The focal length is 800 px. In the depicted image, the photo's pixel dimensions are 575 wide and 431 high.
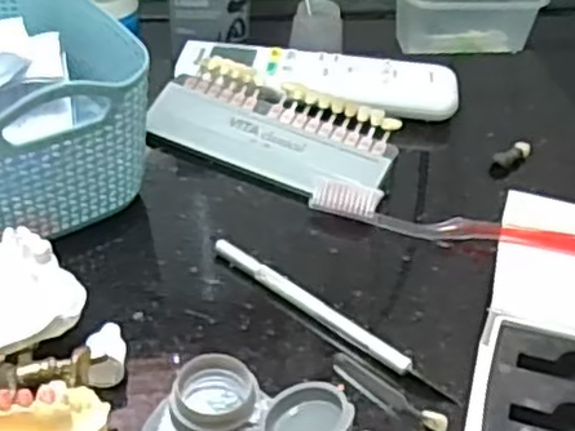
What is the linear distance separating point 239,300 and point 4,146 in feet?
0.416

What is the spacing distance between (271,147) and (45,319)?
0.179m

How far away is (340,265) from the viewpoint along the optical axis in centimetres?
40.7

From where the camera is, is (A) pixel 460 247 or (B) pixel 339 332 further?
(A) pixel 460 247

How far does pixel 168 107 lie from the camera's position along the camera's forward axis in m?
0.485

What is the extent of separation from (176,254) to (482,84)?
26.9cm

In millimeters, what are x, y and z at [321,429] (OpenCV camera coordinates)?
(11, 67, 253)

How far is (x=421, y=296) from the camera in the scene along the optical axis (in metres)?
0.394

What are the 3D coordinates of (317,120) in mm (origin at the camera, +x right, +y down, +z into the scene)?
(17, -56, 470)

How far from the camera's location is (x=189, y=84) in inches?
19.49

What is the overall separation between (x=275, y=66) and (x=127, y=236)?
0.513 feet

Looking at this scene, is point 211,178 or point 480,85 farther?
point 480,85

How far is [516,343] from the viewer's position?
1.121ft

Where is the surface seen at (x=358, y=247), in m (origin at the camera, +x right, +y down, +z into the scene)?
(0.037, 0.016, 0.418)

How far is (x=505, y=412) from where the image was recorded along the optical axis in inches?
12.44

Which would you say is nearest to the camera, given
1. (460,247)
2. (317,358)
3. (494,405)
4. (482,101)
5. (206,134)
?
(494,405)

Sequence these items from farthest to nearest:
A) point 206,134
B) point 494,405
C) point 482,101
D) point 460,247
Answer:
point 482,101, point 206,134, point 460,247, point 494,405

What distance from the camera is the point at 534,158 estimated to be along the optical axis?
0.482 metres

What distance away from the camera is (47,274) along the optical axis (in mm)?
348

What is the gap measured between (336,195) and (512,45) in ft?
0.853

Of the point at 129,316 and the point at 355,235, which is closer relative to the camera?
the point at 129,316

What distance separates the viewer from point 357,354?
36.2 centimetres

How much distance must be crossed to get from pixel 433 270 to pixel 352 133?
0.332 ft
